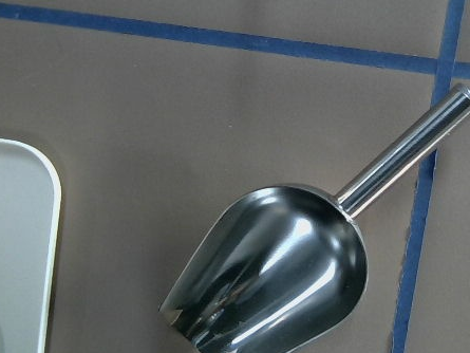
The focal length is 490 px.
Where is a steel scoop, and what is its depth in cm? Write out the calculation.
Pixel: (277, 273)
Endpoints: (199, 350), (463, 86)
Size in the image = √((463 - 199)² + (350 - 86)²) = 373 px
Real size ≈ 23.3 cm
Distance = focal length · real size / size in the image = 490 · 23.3 / 373 = 30.6 cm
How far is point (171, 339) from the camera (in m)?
0.345
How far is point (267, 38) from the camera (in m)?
0.322
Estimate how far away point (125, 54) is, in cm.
33.0
